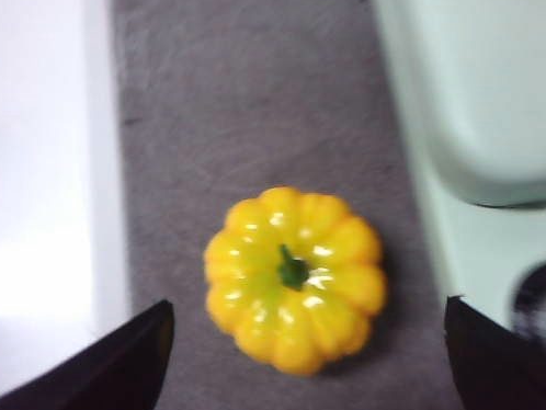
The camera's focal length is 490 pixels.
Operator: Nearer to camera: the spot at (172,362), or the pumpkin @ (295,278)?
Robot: the pumpkin @ (295,278)
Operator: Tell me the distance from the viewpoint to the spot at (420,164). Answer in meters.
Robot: approx. 0.213 m
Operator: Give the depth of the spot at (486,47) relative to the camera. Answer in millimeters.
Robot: approx. 186 mm
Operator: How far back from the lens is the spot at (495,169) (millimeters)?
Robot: approx. 179 mm
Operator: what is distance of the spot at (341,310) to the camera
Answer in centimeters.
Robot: approx. 19.7 cm
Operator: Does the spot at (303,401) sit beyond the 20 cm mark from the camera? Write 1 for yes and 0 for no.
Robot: 1
